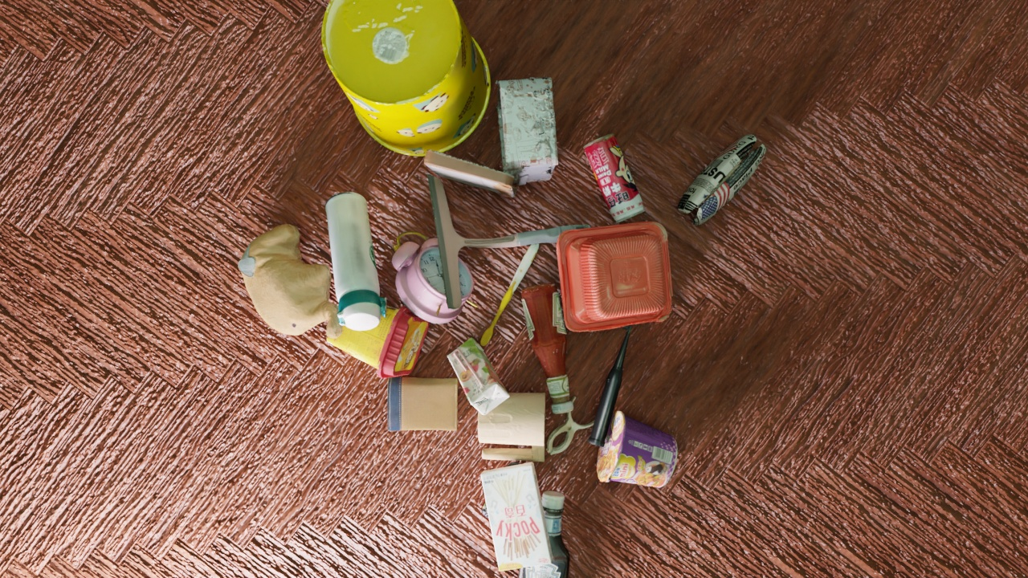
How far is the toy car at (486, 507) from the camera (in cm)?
119.3
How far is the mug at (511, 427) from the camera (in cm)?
117.5
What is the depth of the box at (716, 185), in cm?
115.6
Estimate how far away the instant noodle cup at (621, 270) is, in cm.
114.5
